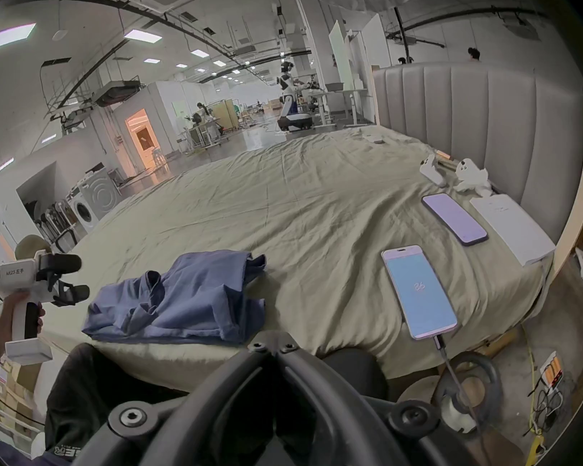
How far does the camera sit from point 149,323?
26.4 centimeters
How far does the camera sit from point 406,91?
67.3 centimeters
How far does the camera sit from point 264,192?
59.8 centimeters
